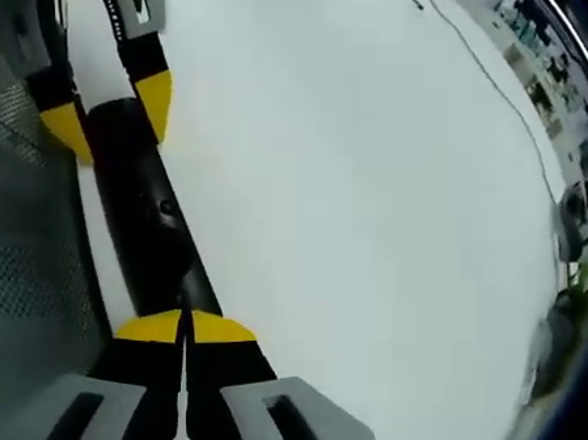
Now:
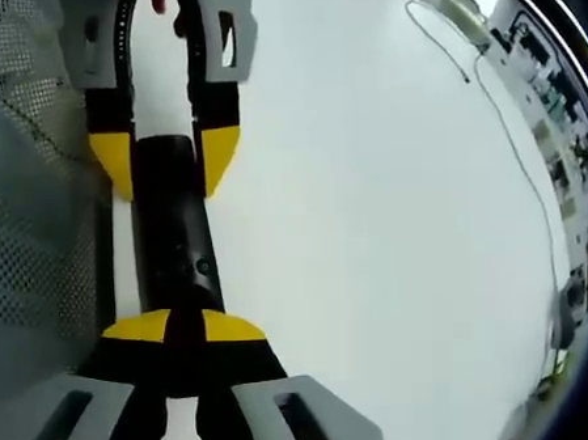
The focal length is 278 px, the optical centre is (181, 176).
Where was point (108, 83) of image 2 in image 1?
[43, 64]
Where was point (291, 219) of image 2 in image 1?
[248, 157]
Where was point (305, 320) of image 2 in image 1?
[283, 254]
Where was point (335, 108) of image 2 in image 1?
[282, 48]
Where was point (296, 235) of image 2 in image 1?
[257, 171]
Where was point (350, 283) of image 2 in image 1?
[324, 212]
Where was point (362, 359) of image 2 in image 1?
[355, 290]
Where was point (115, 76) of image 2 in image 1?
[49, 57]
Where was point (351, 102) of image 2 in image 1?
[298, 41]
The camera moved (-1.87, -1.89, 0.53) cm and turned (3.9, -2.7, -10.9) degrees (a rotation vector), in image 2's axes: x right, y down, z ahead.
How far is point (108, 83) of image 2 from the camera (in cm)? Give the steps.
Same point in image 1: (43, 64)
Lens distortion: too large to triangulate
Estimated depth ≈ 12.6 cm
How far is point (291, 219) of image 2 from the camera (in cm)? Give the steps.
Same point in image 1: (248, 157)
Lens distortion: too large to triangulate
Estimated depth ≈ 16.7 cm
